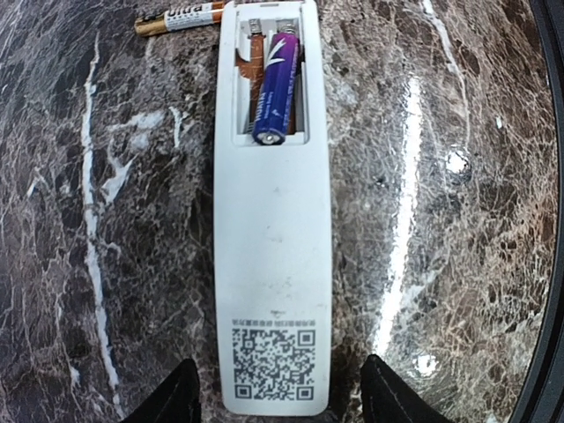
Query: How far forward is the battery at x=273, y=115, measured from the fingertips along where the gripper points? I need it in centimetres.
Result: 2.8 centimeters
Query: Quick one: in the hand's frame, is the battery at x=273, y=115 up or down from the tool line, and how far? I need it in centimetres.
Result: 7.8 centimeters up
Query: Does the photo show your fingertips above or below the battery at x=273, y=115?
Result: below
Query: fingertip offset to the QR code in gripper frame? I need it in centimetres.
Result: 0.3 centimeters to the left; 1.2 centimeters up; 0.3 centimeters back
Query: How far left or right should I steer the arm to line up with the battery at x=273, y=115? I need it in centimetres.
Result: 0.3 centimeters to the left
